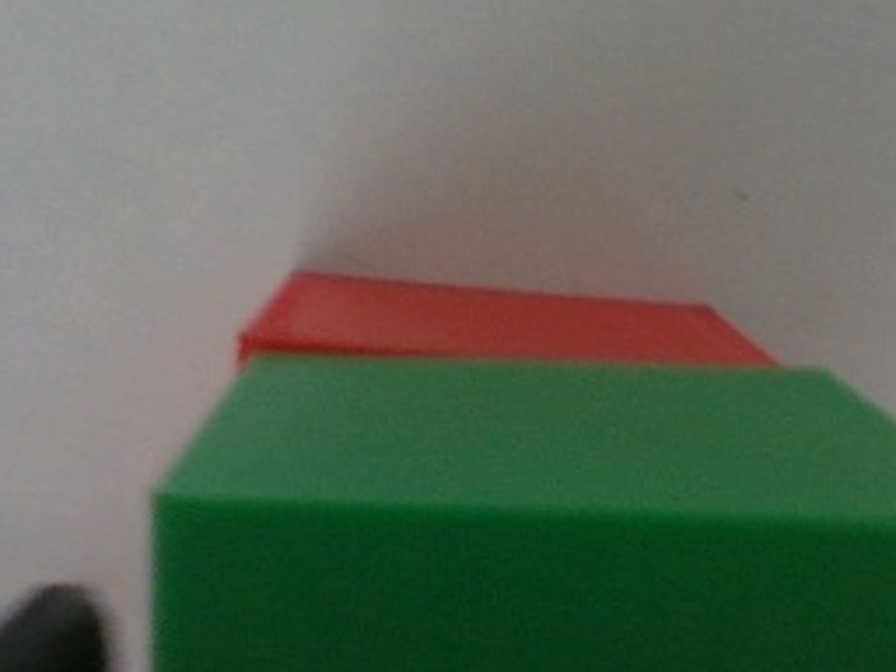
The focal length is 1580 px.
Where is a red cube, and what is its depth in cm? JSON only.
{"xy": [498, 320], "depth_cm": 17.1}
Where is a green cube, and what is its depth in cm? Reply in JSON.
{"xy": [596, 638], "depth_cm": 8.8}
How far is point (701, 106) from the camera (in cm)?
17.9
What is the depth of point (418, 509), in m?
0.09
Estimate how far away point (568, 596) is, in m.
0.09
